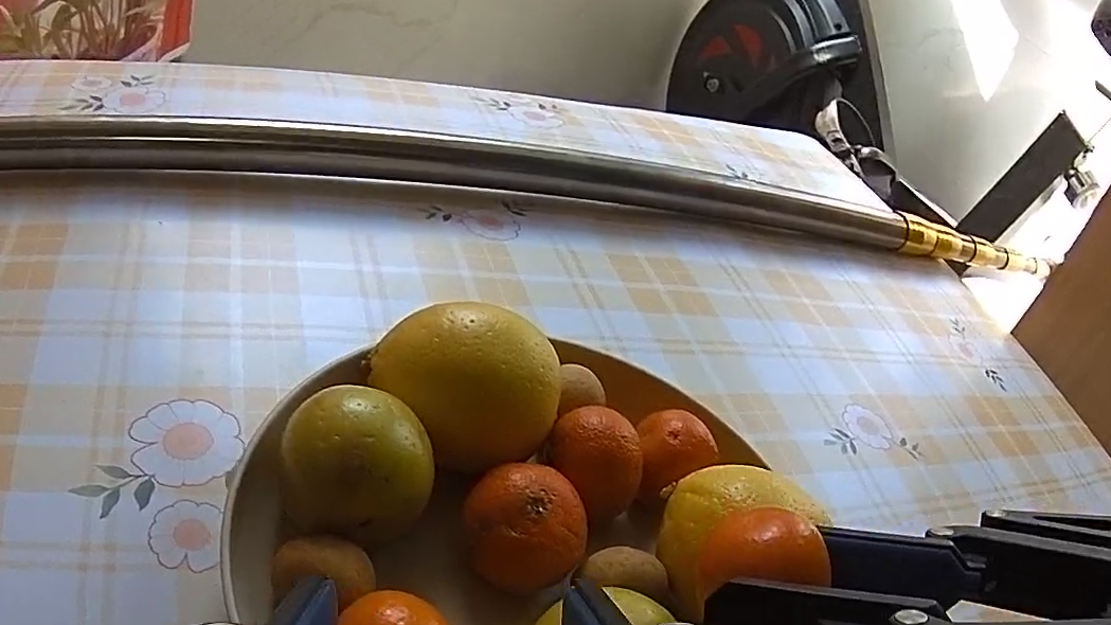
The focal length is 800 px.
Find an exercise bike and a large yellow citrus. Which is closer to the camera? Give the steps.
Exercise bike: at (780, 41), depth ~ 115.6 cm
Large yellow citrus: at (467, 386), depth ~ 24.1 cm
Depths: 24.1 < 115.6
Closer: large yellow citrus
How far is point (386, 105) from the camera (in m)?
0.483
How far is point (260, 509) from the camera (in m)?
0.220
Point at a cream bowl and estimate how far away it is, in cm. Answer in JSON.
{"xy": [242, 529], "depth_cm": 21.1}
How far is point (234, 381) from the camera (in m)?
0.284
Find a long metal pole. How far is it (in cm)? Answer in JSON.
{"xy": [356, 147], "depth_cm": 38.3}
